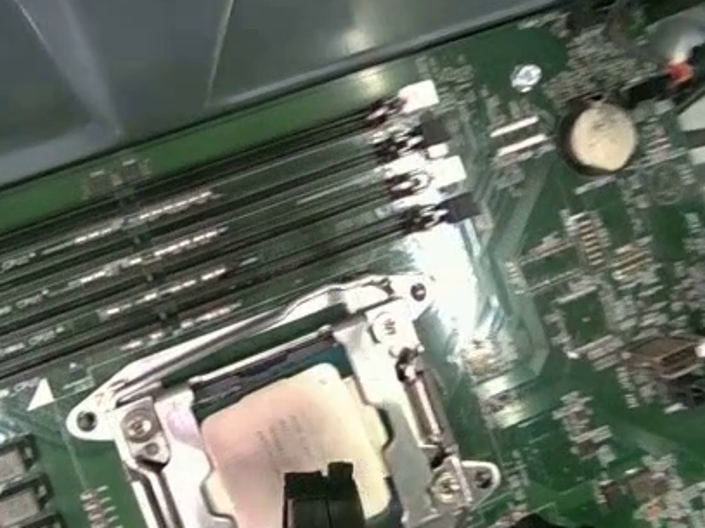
- depth from camera for the silver cpu cover at column 134, row 424
- The silver cpu cover at column 134, row 424 has a depth from the camera of 17 cm.
- depth from camera for pixel column 527, row 116
- Pixel column 527, row 116 has a depth from the camera of 20 cm.
- depth from camera for the case wall at column 167, row 0
- The case wall at column 167, row 0 has a depth from the camera of 9 cm.
